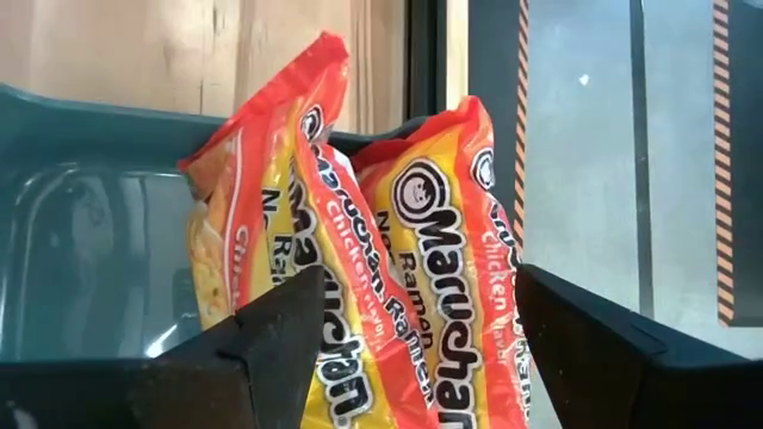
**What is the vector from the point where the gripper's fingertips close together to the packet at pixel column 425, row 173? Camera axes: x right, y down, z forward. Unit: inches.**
(0.1, -1.3, 0.8)

